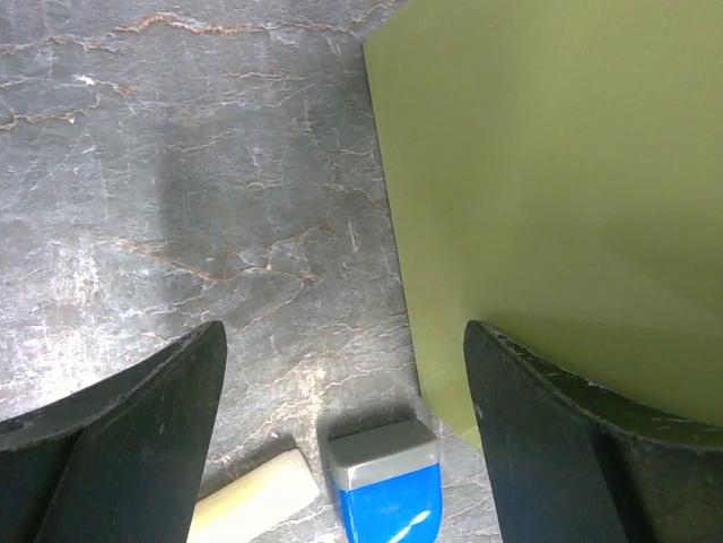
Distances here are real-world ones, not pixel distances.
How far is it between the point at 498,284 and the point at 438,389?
2.84 inches

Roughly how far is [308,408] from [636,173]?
0.153 metres

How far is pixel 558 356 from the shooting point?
119 mm

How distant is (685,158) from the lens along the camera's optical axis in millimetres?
78

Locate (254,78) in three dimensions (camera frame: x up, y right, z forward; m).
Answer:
(0.069, -0.038, 0.174)

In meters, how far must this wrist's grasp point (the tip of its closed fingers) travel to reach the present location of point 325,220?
0.057

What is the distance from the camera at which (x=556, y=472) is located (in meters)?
0.086

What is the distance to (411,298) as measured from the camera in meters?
0.198

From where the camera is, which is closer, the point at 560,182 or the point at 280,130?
the point at 560,182

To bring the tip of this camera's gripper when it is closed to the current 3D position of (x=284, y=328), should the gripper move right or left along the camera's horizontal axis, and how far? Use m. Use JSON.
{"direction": "left", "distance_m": 0.026}

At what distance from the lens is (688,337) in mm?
85

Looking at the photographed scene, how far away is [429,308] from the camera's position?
0.181m

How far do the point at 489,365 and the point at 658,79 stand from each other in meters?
0.074

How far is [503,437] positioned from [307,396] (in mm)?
101

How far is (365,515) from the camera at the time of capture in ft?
0.629

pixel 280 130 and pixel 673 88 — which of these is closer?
pixel 673 88

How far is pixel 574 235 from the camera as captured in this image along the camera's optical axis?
0.104 meters

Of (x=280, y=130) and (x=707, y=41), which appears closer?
(x=707, y=41)

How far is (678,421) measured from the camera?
0.078 meters

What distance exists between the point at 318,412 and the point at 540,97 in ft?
0.486

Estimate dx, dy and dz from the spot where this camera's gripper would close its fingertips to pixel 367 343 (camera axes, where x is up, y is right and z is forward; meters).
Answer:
(-0.011, 0.007, 0.055)

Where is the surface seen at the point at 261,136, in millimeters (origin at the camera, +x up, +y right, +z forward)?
(49, -37, 178)

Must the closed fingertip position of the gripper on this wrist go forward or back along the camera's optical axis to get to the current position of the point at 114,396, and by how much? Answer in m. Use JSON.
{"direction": "back", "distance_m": 0.060}

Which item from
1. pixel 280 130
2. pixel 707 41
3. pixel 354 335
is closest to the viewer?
pixel 707 41

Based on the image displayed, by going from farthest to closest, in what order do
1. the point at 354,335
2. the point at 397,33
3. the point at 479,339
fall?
the point at 354,335 > the point at 397,33 > the point at 479,339

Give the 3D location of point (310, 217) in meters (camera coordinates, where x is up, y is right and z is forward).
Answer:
(0.021, -0.020, 0.188)

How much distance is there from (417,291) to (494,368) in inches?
2.76
